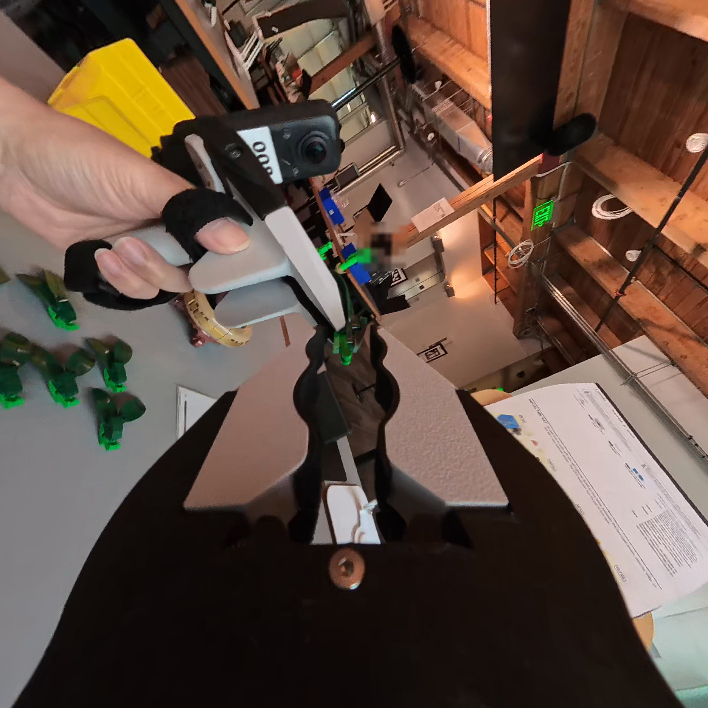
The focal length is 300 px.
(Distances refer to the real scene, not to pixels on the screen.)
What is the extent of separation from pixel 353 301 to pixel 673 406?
12.982 ft

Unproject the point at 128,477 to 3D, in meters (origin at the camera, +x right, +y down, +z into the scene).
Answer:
(-0.180, 0.098, 0.240)

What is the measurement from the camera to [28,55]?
36.0 cm

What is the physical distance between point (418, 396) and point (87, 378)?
0.284m

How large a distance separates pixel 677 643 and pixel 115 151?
5.171 m

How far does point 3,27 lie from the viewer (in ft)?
1.130

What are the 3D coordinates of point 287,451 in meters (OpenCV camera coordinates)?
(-0.017, 0.024, 0.075)

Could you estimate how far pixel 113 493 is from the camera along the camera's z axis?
225 millimetres

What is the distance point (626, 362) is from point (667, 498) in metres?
4.641

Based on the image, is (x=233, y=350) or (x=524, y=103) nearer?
(x=233, y=350)

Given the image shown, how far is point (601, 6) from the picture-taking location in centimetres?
231.1

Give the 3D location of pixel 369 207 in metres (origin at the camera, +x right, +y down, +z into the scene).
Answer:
(0.122, -1.233, 2.573)

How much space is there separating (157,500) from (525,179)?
4.371 metres

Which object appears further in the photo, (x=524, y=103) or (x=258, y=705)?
(x=524, y=103)

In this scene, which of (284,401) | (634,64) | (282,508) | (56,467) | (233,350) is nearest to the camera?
(282,508)

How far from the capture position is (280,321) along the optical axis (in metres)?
0.662

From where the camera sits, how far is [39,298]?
24.2 cm

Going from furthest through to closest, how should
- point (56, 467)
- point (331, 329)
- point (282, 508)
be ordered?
point (56, 467)
point (331, 329)
point (282, 508)

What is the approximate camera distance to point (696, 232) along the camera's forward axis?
249.6 cm

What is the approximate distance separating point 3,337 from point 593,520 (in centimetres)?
63.8

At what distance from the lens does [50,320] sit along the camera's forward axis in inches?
9.52

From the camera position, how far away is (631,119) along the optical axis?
9.182ft

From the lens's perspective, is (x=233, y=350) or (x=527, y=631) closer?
(x=527, y=631)
